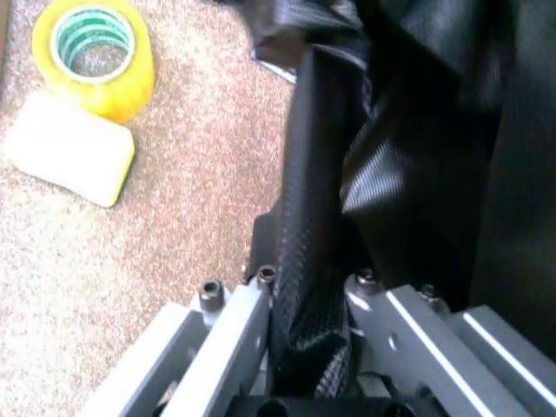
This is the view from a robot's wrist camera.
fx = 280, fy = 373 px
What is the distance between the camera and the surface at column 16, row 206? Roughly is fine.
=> 30 cm
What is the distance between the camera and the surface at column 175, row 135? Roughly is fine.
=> 37 cm
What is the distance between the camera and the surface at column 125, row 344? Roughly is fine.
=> 29 cm
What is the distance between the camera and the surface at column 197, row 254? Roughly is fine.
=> 34 cm
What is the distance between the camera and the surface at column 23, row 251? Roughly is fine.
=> 29 cm
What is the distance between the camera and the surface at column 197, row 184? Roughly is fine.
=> 36 cm
